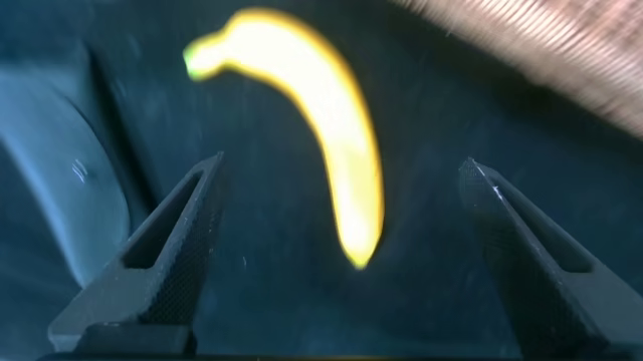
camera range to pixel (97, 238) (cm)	23.1
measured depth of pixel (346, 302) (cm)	26.9
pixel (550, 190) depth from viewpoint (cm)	22.4
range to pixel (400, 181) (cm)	23.1
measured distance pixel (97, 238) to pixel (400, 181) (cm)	21.9
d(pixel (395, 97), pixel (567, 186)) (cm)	13.4
